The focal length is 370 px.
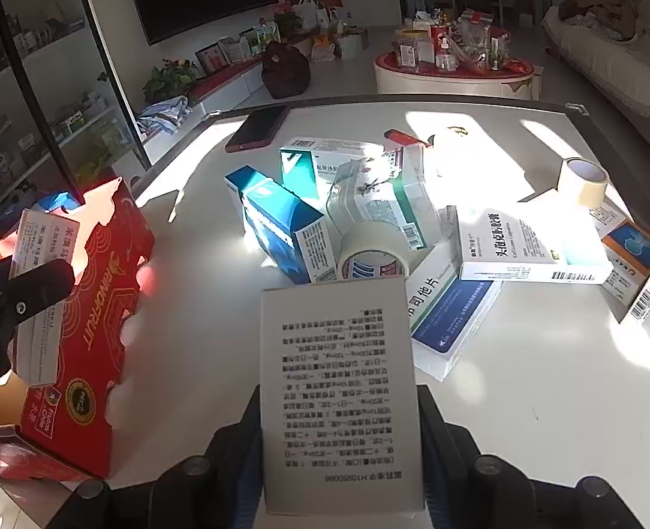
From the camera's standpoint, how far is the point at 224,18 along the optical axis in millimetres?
2383

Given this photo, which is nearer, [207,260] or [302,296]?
[302,296]

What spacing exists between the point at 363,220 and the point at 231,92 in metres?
2.429

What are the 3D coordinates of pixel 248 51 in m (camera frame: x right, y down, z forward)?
(-0.630, -1.731, 2.588)

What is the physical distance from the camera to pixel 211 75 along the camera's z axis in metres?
2.339

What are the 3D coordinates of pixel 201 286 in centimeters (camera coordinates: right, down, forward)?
(-11.8, 1.9, 33.9)

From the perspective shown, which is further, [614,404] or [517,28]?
[517,28]

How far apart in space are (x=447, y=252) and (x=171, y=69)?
2.260 meters

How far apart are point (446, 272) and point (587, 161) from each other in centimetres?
20.1

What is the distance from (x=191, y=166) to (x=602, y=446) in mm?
613

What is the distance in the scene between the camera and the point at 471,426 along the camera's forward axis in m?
0.197

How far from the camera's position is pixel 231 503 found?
0.215 ft

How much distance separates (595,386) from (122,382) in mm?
370

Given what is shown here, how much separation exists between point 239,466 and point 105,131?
1887 millimetres

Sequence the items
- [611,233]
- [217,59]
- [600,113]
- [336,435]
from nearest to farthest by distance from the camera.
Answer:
[336,435]
[611,233]
[600,113]
[217,59]

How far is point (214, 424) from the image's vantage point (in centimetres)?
23.2

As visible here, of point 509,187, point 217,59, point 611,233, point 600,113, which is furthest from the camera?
point 217,59

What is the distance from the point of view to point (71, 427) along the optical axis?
0.191 m

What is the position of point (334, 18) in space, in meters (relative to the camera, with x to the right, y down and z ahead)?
(0.071, -2.622, 3.276)

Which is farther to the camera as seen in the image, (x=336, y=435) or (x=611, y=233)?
(x=611, y=233)

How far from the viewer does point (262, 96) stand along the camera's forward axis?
2517 millimetres

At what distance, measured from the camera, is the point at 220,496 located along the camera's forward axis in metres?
0.067

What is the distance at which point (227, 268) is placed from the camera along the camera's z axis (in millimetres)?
348
